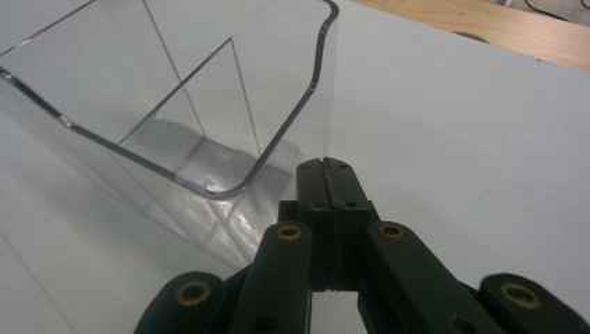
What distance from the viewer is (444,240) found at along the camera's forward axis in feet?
0.48

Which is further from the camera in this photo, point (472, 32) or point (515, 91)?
point (472, 32)

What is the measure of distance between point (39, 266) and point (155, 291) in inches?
2.52

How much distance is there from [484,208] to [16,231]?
0.818ft

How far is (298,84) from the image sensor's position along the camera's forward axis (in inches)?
8.56

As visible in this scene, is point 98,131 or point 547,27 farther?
point 547,27

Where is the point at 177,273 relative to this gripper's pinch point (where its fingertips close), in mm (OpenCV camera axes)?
(-65, 45, 32)

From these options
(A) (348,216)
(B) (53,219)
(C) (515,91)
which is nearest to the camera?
(A) (348,216)

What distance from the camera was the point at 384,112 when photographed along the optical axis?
195mm

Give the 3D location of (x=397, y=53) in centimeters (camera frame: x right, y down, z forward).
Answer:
(7.8, -8.5, 22.8)

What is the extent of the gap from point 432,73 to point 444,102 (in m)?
0.03

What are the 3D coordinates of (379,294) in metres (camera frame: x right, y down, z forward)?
(0.019, 0.028, 0.067)

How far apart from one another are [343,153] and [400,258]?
11.9 centimetres

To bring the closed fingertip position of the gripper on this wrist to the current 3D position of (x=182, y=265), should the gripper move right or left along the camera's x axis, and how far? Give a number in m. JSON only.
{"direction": "left", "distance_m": 0.063}

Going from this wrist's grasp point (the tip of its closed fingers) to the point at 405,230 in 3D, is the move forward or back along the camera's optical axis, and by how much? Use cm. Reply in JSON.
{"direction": "back", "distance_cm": 3.9}

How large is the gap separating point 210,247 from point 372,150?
0.10m

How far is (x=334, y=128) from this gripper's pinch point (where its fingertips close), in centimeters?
8.5

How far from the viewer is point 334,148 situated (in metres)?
0.18

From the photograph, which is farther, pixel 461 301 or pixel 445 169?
pixel 445 169

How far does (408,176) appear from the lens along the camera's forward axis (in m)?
0.17

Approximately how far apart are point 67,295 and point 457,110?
23.8cm

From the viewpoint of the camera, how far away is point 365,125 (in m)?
0.19

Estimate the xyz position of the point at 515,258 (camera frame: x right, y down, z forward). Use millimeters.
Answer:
(104, 43, 140)

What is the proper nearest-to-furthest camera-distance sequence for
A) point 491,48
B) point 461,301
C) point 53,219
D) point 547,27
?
point 461,301
point 53,219
point 491,48
point 547,27

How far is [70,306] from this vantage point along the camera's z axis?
0.457ft

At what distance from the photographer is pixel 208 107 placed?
20.7 centimetres

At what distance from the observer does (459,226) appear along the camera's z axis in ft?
0.49
